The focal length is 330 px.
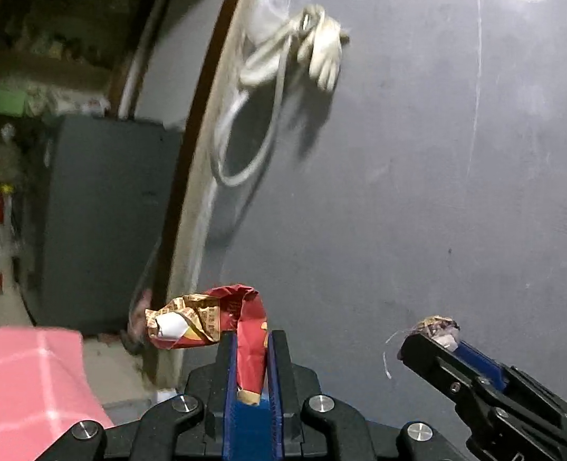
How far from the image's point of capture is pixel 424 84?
617 millimetres

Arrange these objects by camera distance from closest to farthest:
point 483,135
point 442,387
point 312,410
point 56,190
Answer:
1. point 312,410
2. point 442,387
3. point 483,135
4. point 56,190

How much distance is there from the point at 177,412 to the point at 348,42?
2.906ft

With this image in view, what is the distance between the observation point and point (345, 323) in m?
0.70

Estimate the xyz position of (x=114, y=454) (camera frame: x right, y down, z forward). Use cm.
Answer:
(-3.9, 5.3, 5.5)

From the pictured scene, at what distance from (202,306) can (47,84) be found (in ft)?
6.48

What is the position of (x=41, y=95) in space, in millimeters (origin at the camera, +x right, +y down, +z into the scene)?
(-1305, -795, 1309)

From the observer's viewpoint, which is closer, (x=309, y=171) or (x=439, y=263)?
(x=439, y=263)

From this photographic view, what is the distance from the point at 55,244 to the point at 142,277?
14.82 inches

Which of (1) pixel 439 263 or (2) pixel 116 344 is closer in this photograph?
(1) pixel 439 263

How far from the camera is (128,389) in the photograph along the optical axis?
89.9cm

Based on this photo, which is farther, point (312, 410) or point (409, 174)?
point (409, 174)

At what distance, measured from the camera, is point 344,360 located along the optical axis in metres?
0.69

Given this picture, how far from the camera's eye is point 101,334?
1099mm

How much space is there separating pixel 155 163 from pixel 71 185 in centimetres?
34.0

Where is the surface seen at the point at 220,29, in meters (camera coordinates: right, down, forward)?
(-0.177, -0.631, 0.855)

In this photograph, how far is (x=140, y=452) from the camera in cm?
5.4

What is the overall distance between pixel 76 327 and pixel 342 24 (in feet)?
4.44

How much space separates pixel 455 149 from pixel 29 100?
1.88 meters

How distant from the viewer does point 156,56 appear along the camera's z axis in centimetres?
153.1

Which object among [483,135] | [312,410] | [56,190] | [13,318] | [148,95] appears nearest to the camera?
[312,410]

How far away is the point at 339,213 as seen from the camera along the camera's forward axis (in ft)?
2.43

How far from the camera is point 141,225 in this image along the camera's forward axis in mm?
1138
